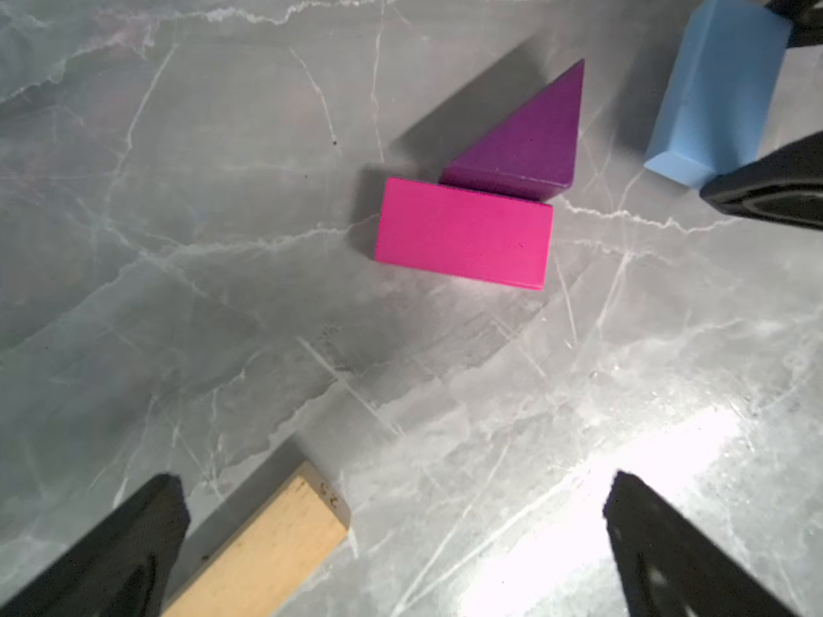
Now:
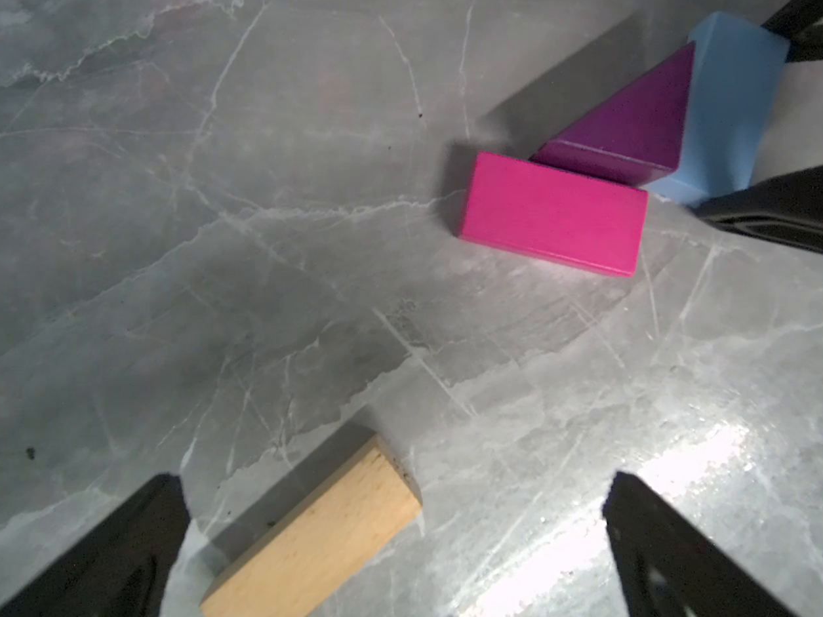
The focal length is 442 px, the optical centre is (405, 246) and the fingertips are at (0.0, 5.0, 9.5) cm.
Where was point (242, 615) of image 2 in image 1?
out of view
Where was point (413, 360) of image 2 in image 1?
[339, 385]
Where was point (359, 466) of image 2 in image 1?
[283, 495]
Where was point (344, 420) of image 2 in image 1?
[273, 449]
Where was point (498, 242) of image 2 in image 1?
[412, 264]
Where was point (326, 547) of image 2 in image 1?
[255, 578]
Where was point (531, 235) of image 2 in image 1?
[443, 255]
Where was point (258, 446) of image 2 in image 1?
[189, 481]
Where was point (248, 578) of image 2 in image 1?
[179, 614]
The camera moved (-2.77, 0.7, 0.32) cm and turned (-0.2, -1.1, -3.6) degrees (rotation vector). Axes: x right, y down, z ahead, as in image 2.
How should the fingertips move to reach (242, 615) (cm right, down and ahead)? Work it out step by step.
Same point in image 1: out of view, so can't triangulate
Estimated depth ≈ 14.3 cm
Right of the camera ≈ -5.3 cm
Down from the camera ≈ 11.2 cm
From the fingertips = (right, down, depth) - fingertips = (-5.3, 11.2, 14.3) - (0.0, 5.0, 9.5) = (-5.3, 6.2, 4.8) cm
Is that point where the fingertips would close? no
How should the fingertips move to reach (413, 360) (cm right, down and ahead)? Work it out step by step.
Same point in image 1: (339, 385)
Lens distortion: small
Without the rotation = (339, 385) rotated by (0.2, 1.1, 3.6) degrees = (339, 379)
Parallax in x = 339 - 413 = -74 px
Pixels from centre = 339 - 405 = -66 px
Depth = (focal length · move right - pixels from centre · move ahead) / parallax = (442 · (-2.77) - (-66) · 0.32) / (-74) = (-1224.34 - (-21.12)) / (-74) = -1203.22 / (-74) = 16.3 cm
Right of the camera ≈ 0.3 cm
Down from the camera ≈ 3.9 cm
From the fingertips = (right, down, depth) - fingertips = (0.3, 3.9, 16.3) - (0.0, 5.0, 9.5) = (0.3, -1.1, 6.8) cm
Is that point where the fingertips would close? no
